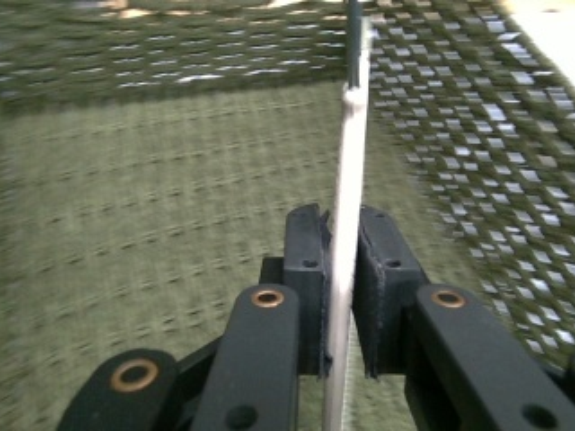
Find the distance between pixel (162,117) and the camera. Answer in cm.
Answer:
approximately 26.0cm
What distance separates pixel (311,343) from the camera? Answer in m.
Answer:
approximately 0.082m
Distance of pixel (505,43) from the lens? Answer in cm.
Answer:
approximately 19.0cm
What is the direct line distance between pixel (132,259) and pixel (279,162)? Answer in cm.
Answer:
approximately 10.9cm
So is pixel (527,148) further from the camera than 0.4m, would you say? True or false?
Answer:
false
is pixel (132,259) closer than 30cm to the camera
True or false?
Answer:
true
